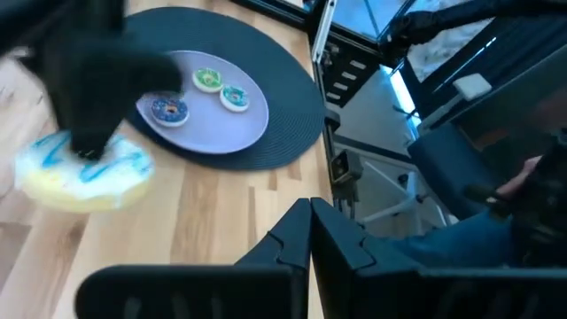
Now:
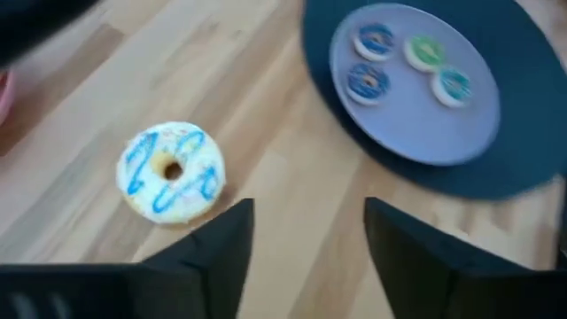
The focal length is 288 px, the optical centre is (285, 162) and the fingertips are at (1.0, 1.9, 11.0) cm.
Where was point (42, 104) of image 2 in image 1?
out of view
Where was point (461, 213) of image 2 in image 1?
[268, 179]
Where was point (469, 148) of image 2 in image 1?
[257, 133]
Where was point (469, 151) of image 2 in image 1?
[258, 135]
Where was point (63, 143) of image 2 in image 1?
out of view
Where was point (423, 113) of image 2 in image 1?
[221, 121]
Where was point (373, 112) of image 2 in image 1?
[182, 131]
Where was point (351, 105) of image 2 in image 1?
[163, 130]
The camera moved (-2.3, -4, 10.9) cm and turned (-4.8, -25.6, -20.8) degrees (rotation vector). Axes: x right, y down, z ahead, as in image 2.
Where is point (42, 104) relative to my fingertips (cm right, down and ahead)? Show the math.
In image 1: out of view, so can't triangulate
Depth: about 24.4 cm
Right of the camera: about -20.9 cm
Down from the camera: about -5.0 cm
From the fingertips = (right, down, depth) - fingertips = (-20.9, -5.0, 24.4) - (1.0, 1.9, 11.0) = (-21.9, -6.9, 13.4) cm
Between the fingers? no
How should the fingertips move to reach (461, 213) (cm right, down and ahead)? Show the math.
In image 1: (268, 179)
Lens distortion: small
Without the rotation = (268, 179) rotated by (4.8, 25.6, 20.8) degrees = (399, 172)
Shift in x = 399 - 461 = -62 px
Pixels from centre = 399 - 285 = 114 px
Depth = (focal length * move right - pixels from centre * move ahead) / shift = (288 * (-2.3) - 114 * 10.9) / (-62) = (-662.4 - 1242.6) / (-62) = -1905 / (-62) = 30.7 cm
Right of the camera: about 19.0 cm
Down from the camera: about 5.5 cm
From the fingertips = (right, down, depth) - fingertips = (19.0, 5.5, 30.7) - (1.0, 1.9, 11.0) = (18.0, 3.6, 19.7) cm
Between the fingers? no
